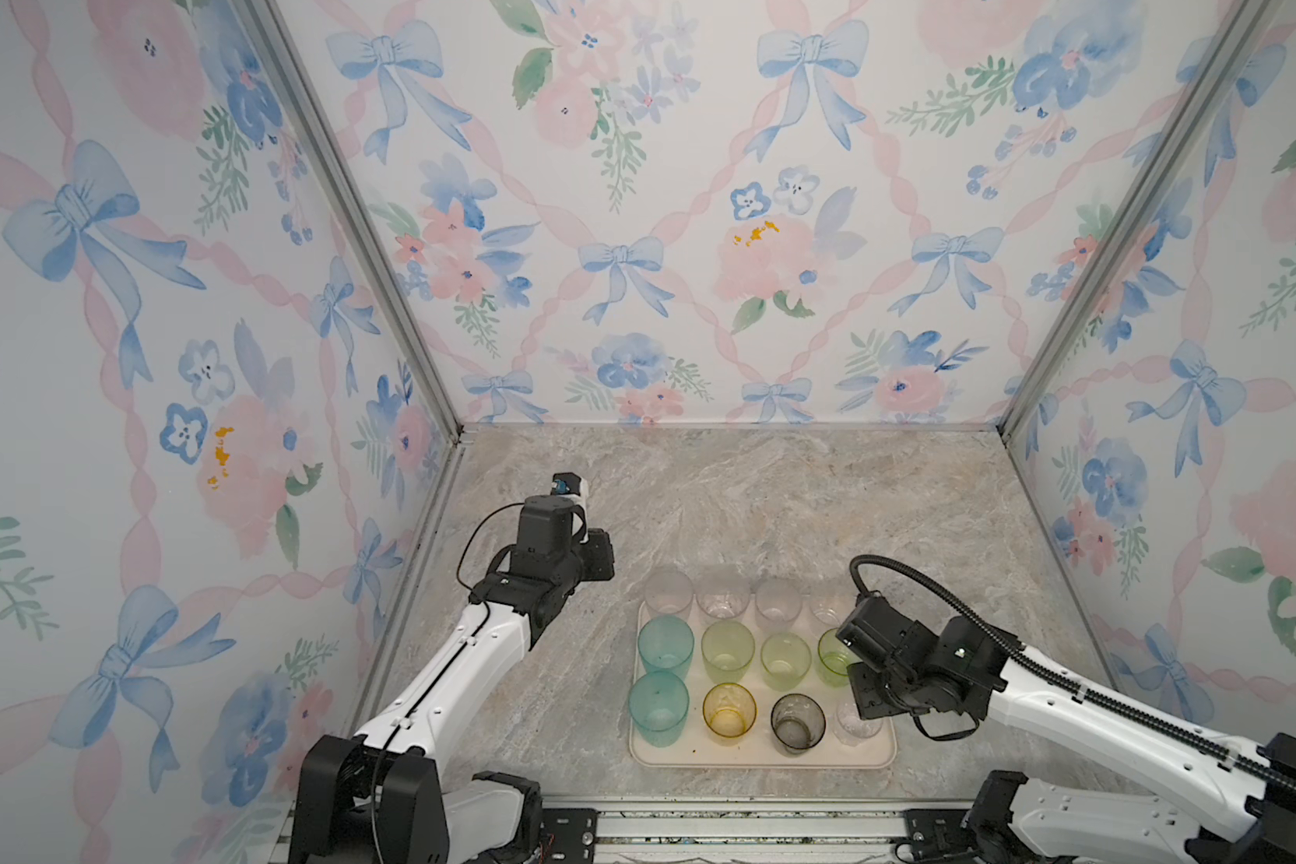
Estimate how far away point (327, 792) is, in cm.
41.1
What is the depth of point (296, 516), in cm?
77.9
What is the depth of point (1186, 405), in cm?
83.2
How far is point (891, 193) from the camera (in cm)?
92.1
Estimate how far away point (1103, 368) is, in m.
1.004
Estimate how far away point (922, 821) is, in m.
0.768
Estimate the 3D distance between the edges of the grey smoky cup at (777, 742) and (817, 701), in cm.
10.1
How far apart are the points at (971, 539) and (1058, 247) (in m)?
0.521
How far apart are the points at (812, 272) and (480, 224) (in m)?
0.563
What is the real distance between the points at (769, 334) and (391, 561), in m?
0.816
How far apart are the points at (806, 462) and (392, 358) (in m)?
0.819
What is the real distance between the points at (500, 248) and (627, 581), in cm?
60.3
